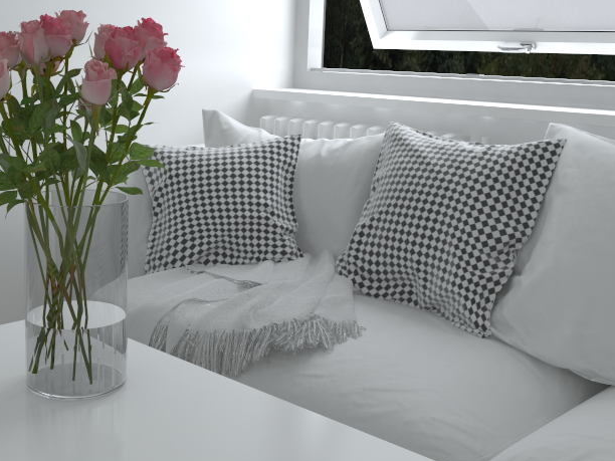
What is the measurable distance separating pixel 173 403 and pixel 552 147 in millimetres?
1167

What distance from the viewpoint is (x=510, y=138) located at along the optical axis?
8.43 feet

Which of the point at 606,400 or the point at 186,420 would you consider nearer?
the point at 186,420

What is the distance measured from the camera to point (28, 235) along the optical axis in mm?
1341

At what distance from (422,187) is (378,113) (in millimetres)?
722

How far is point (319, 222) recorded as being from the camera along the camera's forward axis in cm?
244

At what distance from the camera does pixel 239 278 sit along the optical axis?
2209 mm

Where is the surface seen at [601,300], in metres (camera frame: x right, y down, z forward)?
(0.58, 0.14, 1.83)

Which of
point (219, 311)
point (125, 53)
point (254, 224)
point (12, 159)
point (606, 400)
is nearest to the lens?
point (12, 159)

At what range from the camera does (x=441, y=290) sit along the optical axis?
6.82 feet

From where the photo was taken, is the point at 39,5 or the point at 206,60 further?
the point at 206,60

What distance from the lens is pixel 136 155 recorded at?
131 cm

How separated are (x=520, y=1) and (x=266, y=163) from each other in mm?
1164

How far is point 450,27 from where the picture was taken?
3.23 m

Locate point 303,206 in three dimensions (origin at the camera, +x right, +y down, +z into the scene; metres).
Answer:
(-0.01, -0.07, 2.46)

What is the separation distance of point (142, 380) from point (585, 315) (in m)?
0.91

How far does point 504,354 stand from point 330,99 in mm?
1228

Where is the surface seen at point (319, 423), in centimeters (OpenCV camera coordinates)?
(2, 29, 135)

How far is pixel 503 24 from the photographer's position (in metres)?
3.09

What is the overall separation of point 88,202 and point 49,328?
0.77 feet

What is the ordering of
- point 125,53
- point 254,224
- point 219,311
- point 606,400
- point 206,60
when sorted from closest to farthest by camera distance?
point 125,53 < point 606,400 < point 219,311 < point 254,224 < point 206,60

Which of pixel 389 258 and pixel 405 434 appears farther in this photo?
pixel 389 258

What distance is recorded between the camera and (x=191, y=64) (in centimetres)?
286
